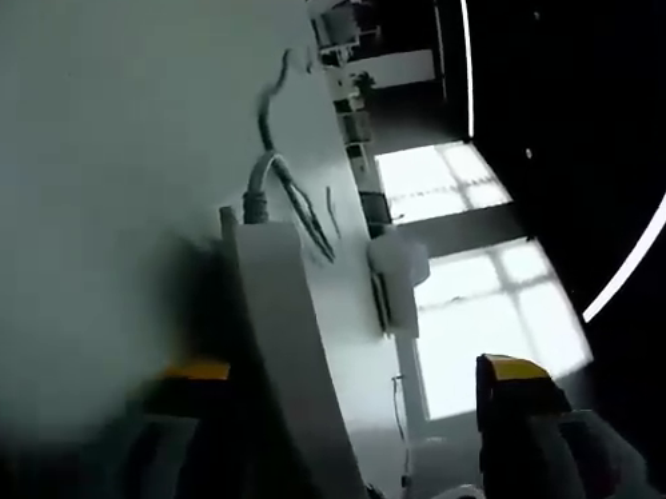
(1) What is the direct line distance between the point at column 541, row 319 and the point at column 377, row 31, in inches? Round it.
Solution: 218
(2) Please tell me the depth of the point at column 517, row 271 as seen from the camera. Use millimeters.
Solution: 2673
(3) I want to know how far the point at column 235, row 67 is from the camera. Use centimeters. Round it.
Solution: 17
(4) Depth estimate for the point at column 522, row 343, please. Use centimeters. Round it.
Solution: 221
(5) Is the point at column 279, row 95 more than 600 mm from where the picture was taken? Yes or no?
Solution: no
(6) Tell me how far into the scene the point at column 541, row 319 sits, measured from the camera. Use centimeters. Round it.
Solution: 225
